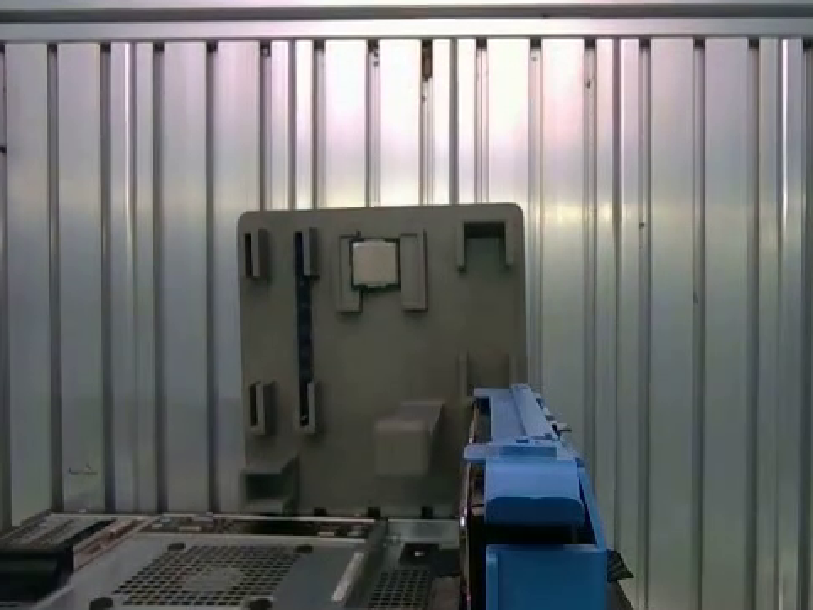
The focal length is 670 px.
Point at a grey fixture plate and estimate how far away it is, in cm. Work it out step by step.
Pixel: (383, 349)
Edge pixels: (378, 208), (378, 511)
Apparent size = 511 - 208 = 303 px
Real size ≈ 22.1 cm
Distance from the camera = focal length · real size / apparent size = 670 · 22.1 / 303 = 48.9 cm
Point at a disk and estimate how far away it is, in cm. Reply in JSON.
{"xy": [535, 587], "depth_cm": 11.4}
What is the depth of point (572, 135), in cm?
49.0
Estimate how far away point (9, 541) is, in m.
0.431
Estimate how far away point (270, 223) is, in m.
0.485
